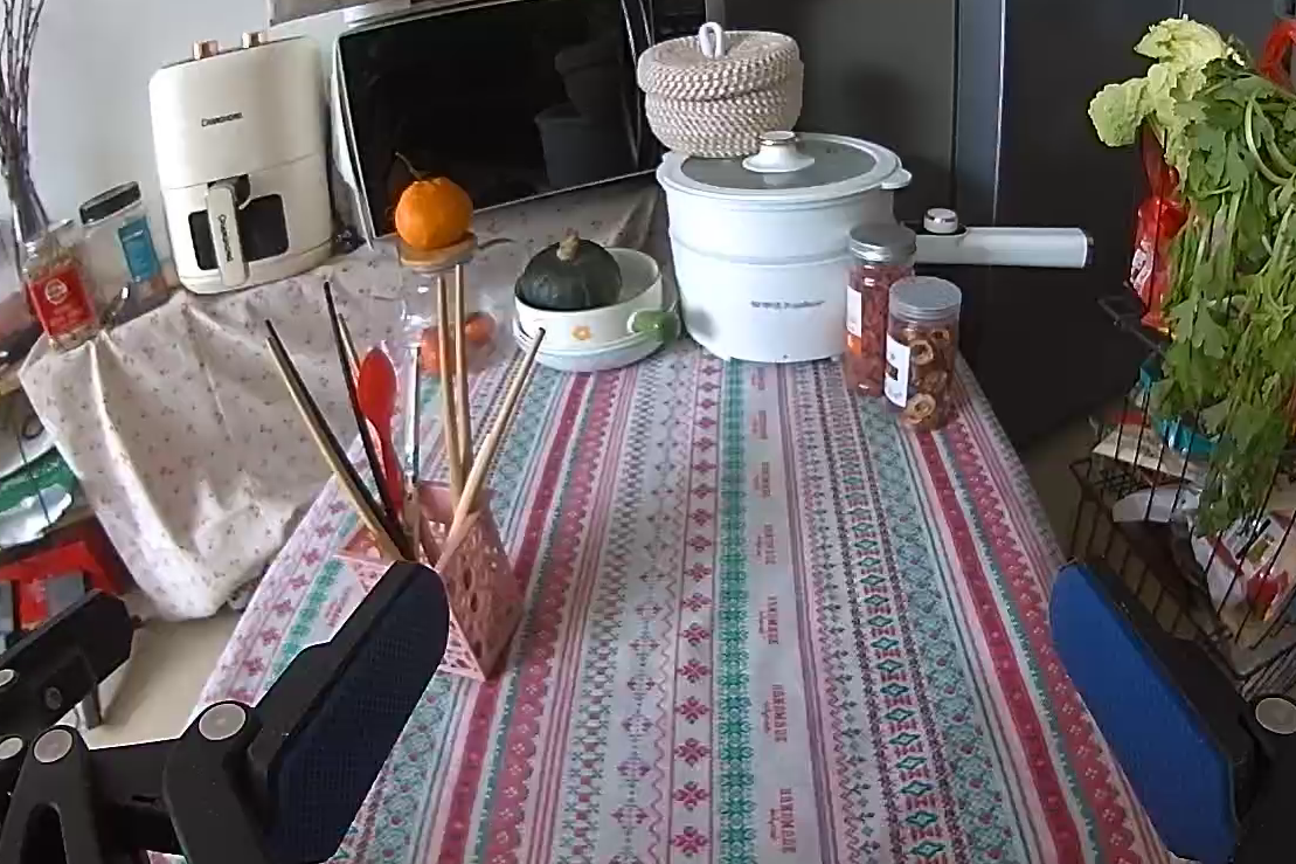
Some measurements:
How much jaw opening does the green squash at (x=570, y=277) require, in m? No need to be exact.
approximately 0.10 m
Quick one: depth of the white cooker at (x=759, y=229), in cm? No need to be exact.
approximately 61 cm
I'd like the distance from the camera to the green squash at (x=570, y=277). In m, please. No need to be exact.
approximately 0.68 m
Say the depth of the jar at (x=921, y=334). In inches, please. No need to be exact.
approximately 22 in
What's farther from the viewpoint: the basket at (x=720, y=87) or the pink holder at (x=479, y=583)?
the basket
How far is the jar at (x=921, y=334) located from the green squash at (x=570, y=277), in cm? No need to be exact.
approximately 34 cm
